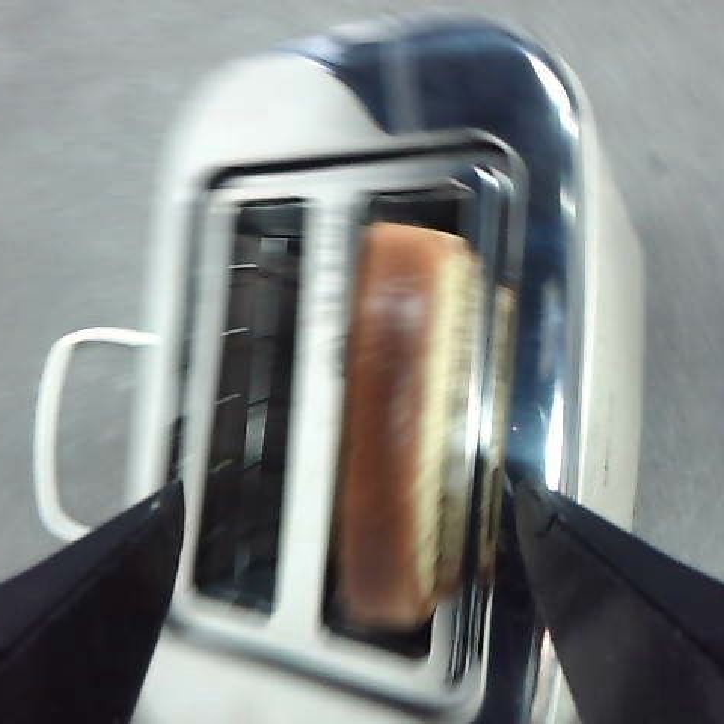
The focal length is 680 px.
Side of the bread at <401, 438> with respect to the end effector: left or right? Horizontally, the bread at <401, 438> is offset from the gripper to the right.
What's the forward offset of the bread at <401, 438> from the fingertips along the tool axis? The bread at <401, 438> lies ahead of the gripper tips, along the gripper axis, by 0.042 meters.
